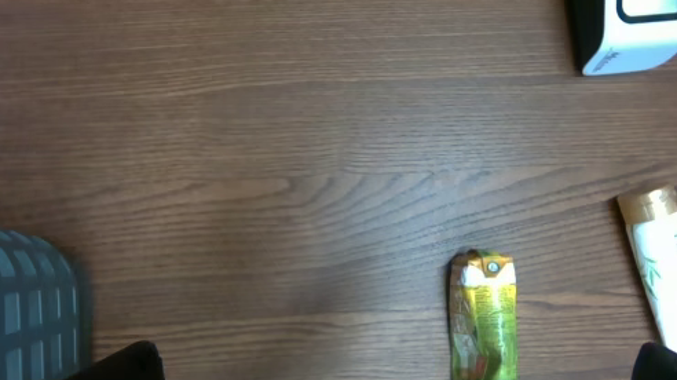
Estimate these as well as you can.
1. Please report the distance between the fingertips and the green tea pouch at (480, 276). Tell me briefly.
Roughly 11.0 inches.
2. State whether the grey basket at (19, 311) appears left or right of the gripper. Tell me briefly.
Looks like left.
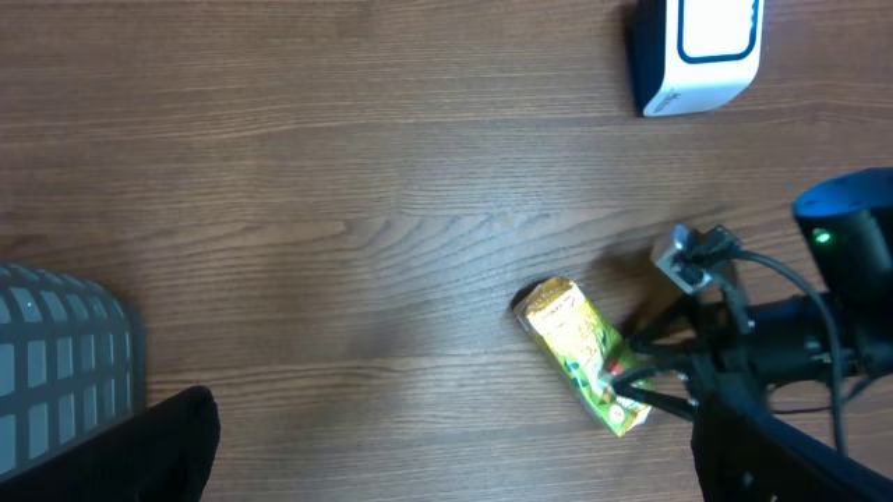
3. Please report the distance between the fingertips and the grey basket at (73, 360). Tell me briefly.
Roughly 11.9 inches.
